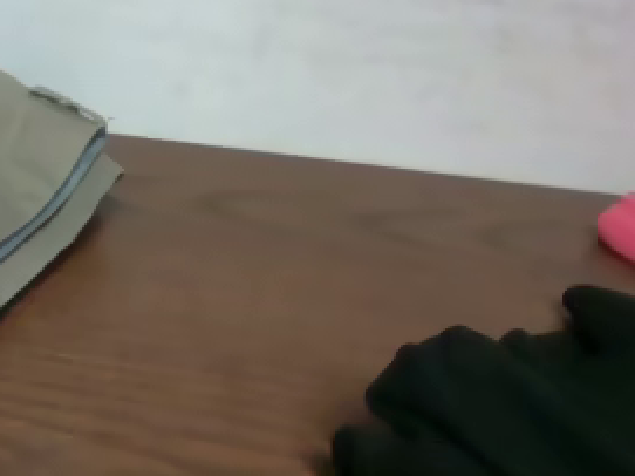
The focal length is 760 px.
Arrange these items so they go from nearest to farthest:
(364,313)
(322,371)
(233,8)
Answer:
(322,371) < (364,313) < (233,8)

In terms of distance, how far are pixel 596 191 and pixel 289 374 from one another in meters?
0.398

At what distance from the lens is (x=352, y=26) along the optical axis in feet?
1.906

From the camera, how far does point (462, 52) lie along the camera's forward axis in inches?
23.83

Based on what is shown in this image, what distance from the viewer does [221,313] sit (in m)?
0.420

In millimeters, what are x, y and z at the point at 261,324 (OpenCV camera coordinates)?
(-32, 48, 420)

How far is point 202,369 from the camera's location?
0.374 metres

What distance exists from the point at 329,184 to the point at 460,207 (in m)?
0.101

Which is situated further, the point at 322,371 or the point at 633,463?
the point at 322,371

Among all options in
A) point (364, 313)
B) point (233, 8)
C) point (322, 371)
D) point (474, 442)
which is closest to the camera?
point (474, 442)

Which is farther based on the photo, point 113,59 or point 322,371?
point 113,59

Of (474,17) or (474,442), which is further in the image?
(474,17)

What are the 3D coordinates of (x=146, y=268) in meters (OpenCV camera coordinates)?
(-0.101, 0.018, 0.440)

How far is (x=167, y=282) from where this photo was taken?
17.05 inches

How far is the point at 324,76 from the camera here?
1.959 feet

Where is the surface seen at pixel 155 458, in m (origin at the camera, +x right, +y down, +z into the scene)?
(-0.069, 0.094, 0.315)

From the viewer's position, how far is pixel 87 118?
0.446 meters

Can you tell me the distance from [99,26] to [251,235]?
0.199 meters

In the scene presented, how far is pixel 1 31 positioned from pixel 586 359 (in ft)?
1.456

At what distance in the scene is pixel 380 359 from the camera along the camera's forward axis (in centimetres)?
41.9

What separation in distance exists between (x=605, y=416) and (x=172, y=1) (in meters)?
0.383

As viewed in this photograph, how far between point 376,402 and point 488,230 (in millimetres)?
255

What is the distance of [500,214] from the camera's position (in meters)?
0.618
